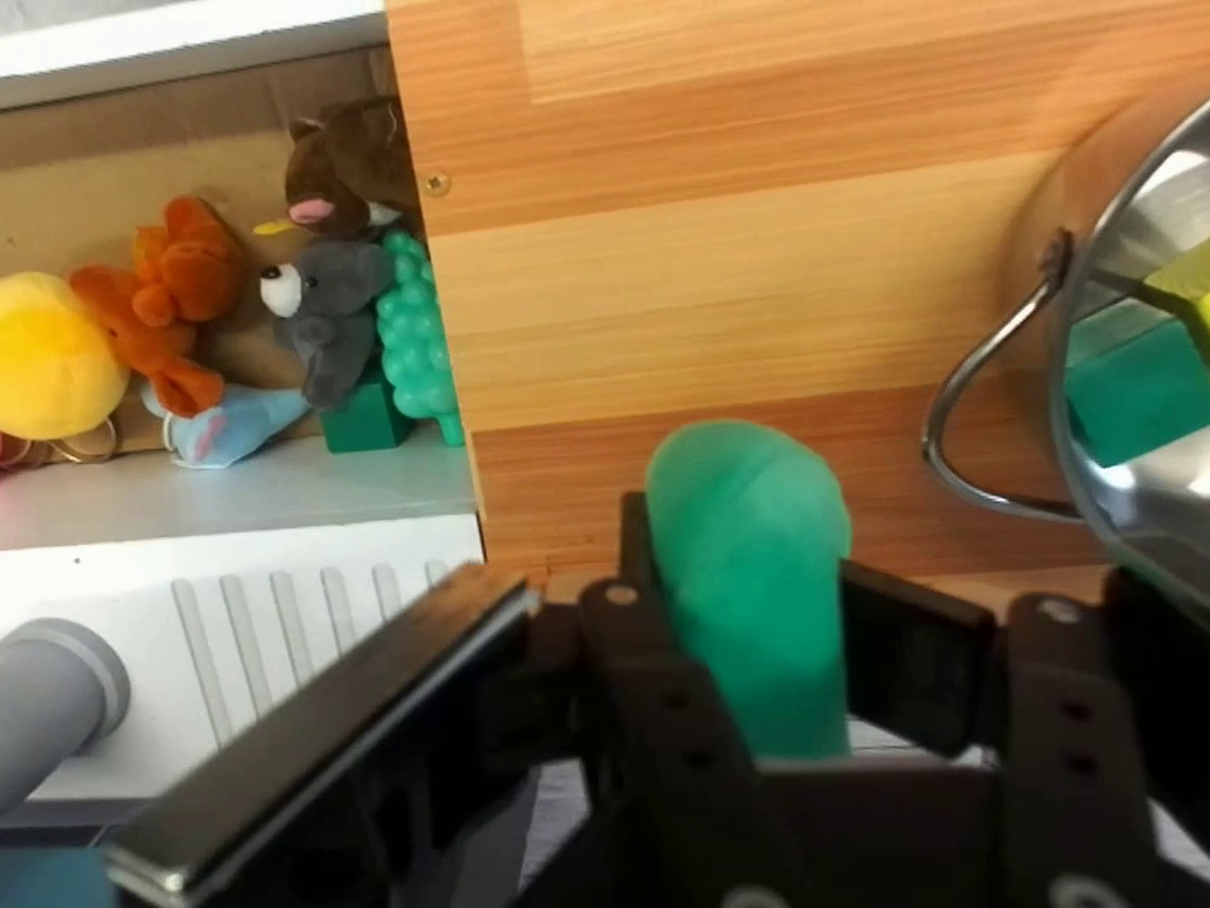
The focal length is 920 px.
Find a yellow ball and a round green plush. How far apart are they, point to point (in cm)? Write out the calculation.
Yellow ball: pixel (35, 370), depth ≈ 35.1 cm
Round green plush: pixel (416, 363), depth ≈ 35.5 cm
Difference across the image ≈ 14.4 cm
Depth difference = 35.5 − 35.1 = 0.4 cm
Distance = √(difference across the image² + depth difference²) = √(14.4² + 0.4²) = 14.4 cm
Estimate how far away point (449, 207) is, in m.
0.270
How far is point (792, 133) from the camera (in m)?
0.251
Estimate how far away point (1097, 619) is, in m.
0.119
